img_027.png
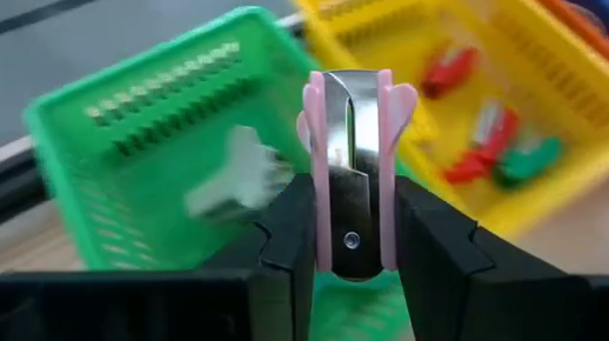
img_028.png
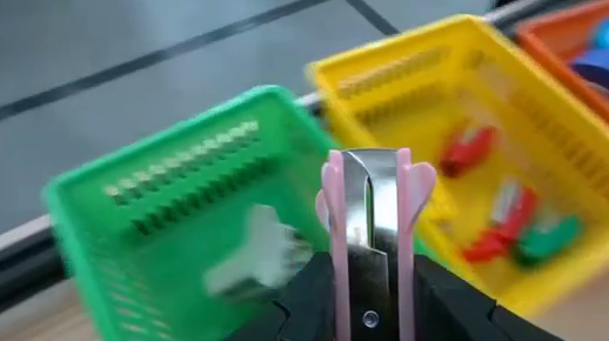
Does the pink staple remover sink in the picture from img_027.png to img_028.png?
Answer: yes
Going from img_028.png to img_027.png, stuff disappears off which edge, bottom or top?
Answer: top
